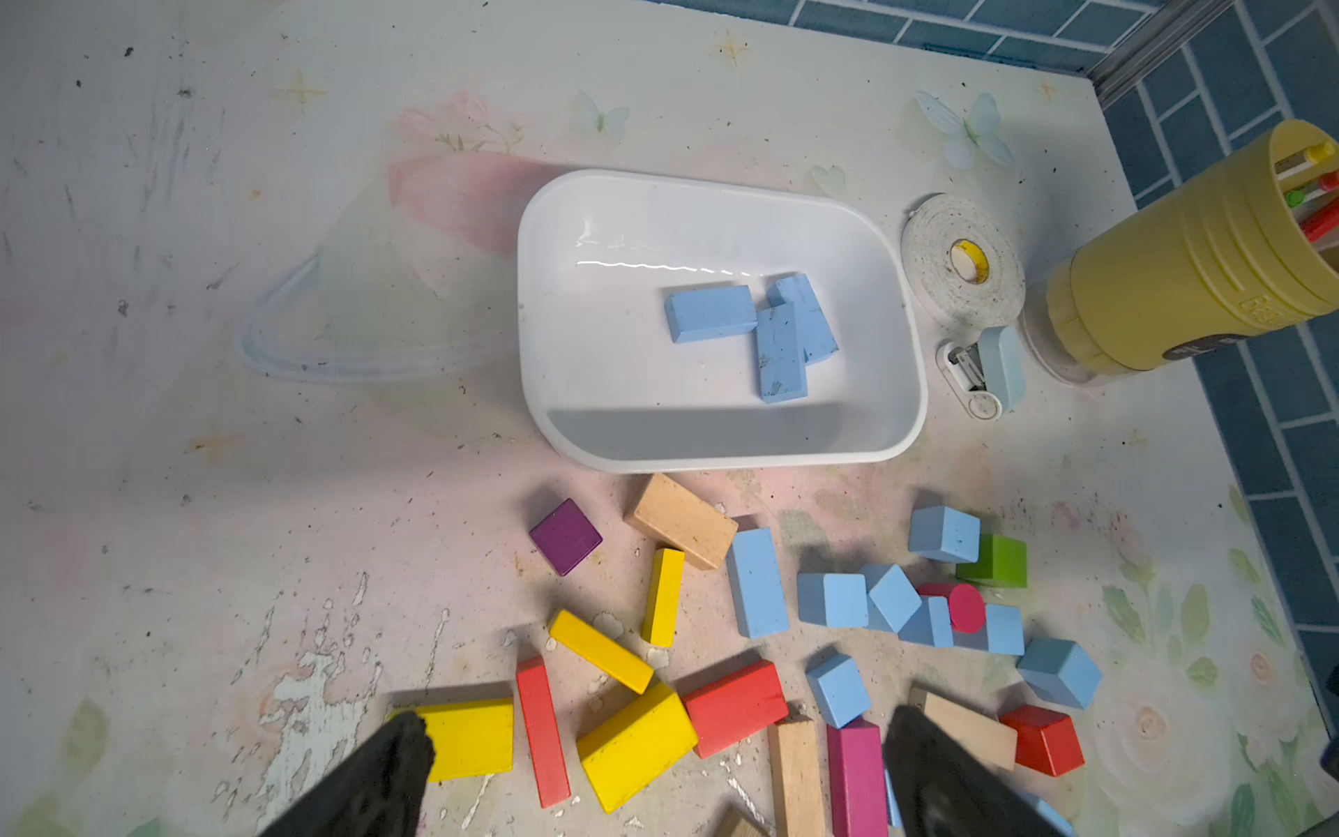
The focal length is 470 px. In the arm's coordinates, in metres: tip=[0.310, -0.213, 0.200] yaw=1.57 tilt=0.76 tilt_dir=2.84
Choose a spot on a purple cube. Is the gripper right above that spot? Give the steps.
Purple cube: at (565, 536)
Going straight down, the gripper lands at: (570, 630)
Offset right in the image ~ -0.005 m
Offset up in the image ~ 0.046 m
Image right, in the arm's axes = (cos(yaw), sin(yaw)) = (cos(1.57), sin(1.57)) = (0.001, 1.000)
Image up, in the arm's axes = (-sin(yaw), cos(yaw)) = (-1.000, 0.001)
Move = offset right * image right + offset up * image up = -0.005 * (0.001, 1.000) + 0.046 * (-1.000, 0.001) = (-0.046, -0.005) m
Target = tip + move = (0.310, -0.213) + (-0.046, -0.005) = (0.264, -0.218) m
Distance to move = sqrt((-0.046)**2 + (-0.005)**2) = 0.046 m
Lined up (within 0.02 m)? 0.046 >= 0.02, so no
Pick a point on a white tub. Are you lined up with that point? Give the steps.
White tub: at (616, 290)
Going straight down, the gripper lands at: (570, 630)
Offset right in the image ~ 0.024 m
Offset up in the image ~ 0.205 m
Image right, in the arm's axes = (cos(yaw), sin(yaw)) = (cos(1.57), sin(1.57)) = (0.001, 1.000)
Image up, in the arm's axes = (-sin(yaw), cos(yaw)) = (-1.000, 0.001)
Move = offset right * image right + offset up * image up = 0.024 * (0.001, 1.000) + 0.205 * (-1.000, 0.001) = (-0.205, 0.024) m
Target = tip + move = (0.310, -0.213) + (-0.205, 0.024) = (0.105, -0.189) m
Distance to move = sqrt((-0.205)**2 + 0.024**2) = 0.206 m
Lined up (within 0.02 m)? 0.206 >= 0.02, so no
